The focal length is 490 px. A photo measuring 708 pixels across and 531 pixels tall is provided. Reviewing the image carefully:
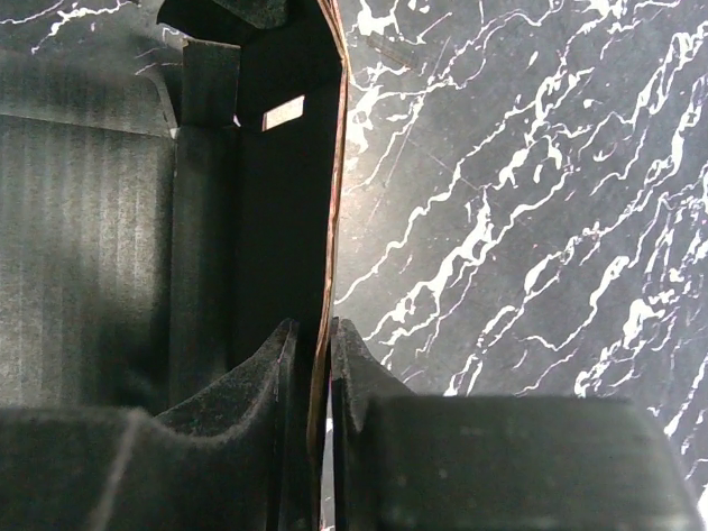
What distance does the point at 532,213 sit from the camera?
311 millimetres

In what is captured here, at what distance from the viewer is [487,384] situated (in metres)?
0.305

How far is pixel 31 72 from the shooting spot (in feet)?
0.547

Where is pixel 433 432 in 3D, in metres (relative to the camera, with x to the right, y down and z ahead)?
(0.005, 0.012, 0.033)

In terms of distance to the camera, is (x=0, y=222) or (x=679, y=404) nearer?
(x=0, y=222)

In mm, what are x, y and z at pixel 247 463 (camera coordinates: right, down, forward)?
(-16, 30, 73)

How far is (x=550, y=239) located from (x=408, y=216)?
0.118 meters

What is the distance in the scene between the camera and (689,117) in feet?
1.314

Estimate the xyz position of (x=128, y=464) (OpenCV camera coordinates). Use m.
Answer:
(-0.019, 0.016, 0.039)

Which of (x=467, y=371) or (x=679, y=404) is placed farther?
(x=679, y=404)

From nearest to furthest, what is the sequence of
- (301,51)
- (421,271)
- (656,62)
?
(301,51) → (421,271) → (656,62)

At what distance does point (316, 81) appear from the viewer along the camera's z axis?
144 mm

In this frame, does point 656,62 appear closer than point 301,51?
No

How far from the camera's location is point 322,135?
142 mm

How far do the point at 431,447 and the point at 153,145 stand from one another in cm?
18.8

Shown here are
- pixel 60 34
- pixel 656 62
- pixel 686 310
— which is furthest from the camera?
pixel 686 310

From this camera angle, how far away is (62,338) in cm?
17.9

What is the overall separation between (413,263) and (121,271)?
0.145 metres

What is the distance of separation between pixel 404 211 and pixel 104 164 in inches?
5.65

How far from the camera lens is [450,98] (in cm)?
26.7

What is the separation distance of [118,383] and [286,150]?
11.6 cm

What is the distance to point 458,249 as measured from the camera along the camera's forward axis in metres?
0.280

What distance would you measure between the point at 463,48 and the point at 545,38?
70mm
